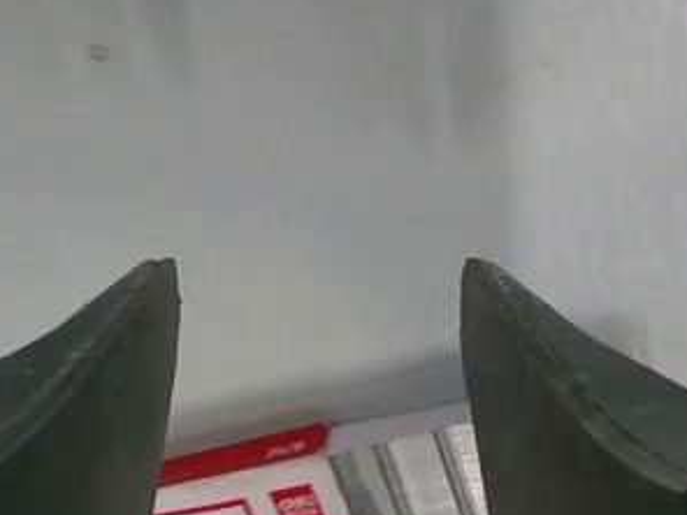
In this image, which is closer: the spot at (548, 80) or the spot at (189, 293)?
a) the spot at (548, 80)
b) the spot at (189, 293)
a
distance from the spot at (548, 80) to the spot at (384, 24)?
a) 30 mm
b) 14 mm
a
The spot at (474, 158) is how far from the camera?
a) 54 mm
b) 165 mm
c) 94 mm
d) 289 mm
b
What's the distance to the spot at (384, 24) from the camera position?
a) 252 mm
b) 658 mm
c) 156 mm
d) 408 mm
c
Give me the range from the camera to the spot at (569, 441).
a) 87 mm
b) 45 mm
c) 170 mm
a
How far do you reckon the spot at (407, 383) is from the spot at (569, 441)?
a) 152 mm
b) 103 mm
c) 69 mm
b
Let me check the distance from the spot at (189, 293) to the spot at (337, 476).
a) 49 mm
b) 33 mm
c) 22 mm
a
